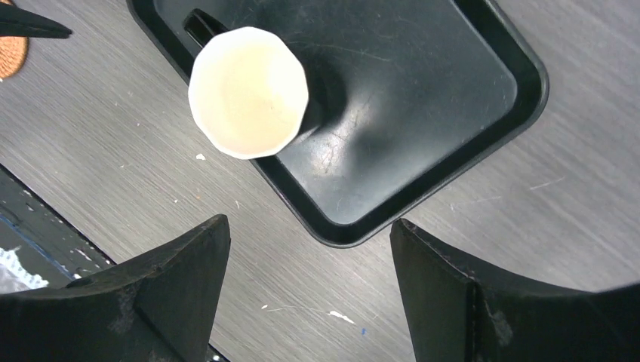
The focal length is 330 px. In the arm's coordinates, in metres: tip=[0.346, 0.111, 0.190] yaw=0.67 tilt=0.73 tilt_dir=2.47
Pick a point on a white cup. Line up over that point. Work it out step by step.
White cup: pixel (247, 83)
Where the gripper would land: (349, 173)
Gap right in the image ≈ -0.059 m
Gap up in the image ≈ 0.075 m
Image right, in the arm's axes = (cos(yaw), sin(yaw)) = (cos(0.67), sin(0.67)) = (0.784, 0.621)
Image up, in the arm's axes = (-sin(yaw), cos(yaw)) = (-0.621, 0.784)
Move = gap right × image right + gap up × image up = -0.059 × (0.784, 0.621) + 0.075 × (-0.621, 0.784) = (-0.093, 0.022) m
Target = tip + move = (0.346, 0.111) + (-0.093, 0.022) = (0.253, 0.133) m
Length of the move = √((-0.093)² + 0.022²) = 0.096 m
Lined up before moving (within 0.02 m)? 0.096 ≥ 0.02, so no
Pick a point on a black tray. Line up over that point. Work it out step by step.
Black tray: pixel (427, 79)
Where the gripper would land: (349, 173)
Gap right in the image ≈ 0.068 m
Gap up in the image ≈ 0.088 m
Image right, in the arm's axes = (cos(yaw), sin(yaw)) = (cos(0.67), sin(0.67)) = (0.784, 0.621)
Image up, in the arm's axes = (-sin(yaw), cos(yaw)) = (-0.621, 0.784)
Move = gap right × image right + gap up × image up = 0.068 × (0.784, 0.621) + 0.088 × (-0.621, 0.784) = (-0.001, 0.111) m
Target = tip + move = (0.346, 0.111) + (-0.001, 0.111) = (0.345, 0.222) m
Length of the move = √((-0.001)² + 0.111²) = 0.111 m
Lined up before moving (within 0.02 m)? 0.111 ≥ 0.02, so no
